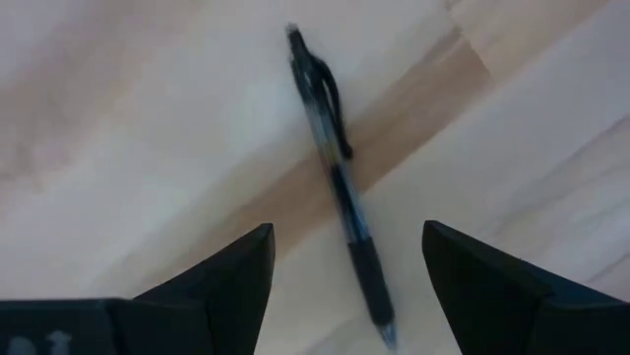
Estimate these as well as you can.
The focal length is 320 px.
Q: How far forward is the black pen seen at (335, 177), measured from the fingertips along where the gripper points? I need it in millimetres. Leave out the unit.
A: 31
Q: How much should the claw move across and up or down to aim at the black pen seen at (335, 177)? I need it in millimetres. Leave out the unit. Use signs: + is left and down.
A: (3, -10)
